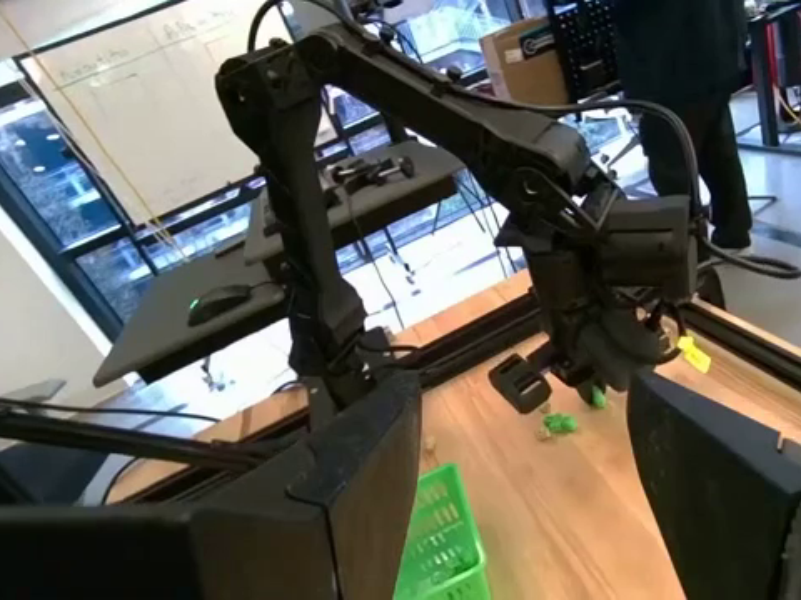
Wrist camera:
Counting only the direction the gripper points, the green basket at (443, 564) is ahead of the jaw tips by 238 millimeters.
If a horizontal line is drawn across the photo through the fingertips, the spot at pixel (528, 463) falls below it.
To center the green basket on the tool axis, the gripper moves 42 millimeters left and 299 millimeters down.
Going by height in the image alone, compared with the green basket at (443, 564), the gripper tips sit higher.
